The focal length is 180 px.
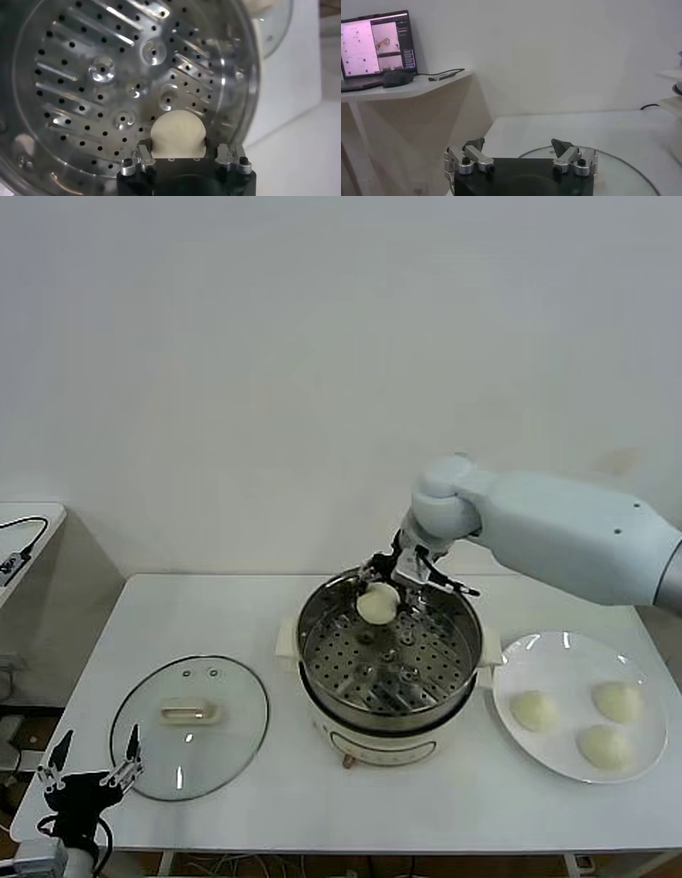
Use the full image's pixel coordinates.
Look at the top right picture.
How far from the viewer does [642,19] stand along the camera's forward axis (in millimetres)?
566

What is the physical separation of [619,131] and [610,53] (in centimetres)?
27.6

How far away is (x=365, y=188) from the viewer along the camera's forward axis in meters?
1.002

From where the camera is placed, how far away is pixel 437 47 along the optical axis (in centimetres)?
71.5

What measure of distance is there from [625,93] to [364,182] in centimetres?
139.9

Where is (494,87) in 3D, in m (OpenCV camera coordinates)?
(-0.074, -0.048, 0.718)

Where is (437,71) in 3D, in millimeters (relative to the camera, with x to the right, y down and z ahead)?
(-318, -115, 743)

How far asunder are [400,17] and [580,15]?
2.211 feet

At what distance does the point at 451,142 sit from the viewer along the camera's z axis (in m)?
0.828

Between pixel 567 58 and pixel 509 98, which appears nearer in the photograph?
pixel 567 58

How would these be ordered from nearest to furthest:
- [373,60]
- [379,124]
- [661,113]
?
[661,113]
[373,60]
[379,124]

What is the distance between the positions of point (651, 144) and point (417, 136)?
36.02 inches

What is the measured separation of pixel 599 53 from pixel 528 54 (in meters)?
0.252

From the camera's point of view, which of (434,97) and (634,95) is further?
(434,97)

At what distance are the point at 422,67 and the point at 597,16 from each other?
2.315ft

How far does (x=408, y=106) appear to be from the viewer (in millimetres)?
812

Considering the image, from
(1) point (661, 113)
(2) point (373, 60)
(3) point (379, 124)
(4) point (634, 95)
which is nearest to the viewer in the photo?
(1) point (661, 113)

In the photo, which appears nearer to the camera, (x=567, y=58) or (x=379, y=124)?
(x=567, y=58)

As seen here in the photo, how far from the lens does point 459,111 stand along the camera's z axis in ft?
2.545

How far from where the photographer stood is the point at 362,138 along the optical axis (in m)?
0.907

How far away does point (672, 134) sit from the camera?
45.8 centimetres

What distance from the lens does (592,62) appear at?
627 mm

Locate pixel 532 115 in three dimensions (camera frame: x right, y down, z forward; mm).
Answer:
(82, 67, 711)
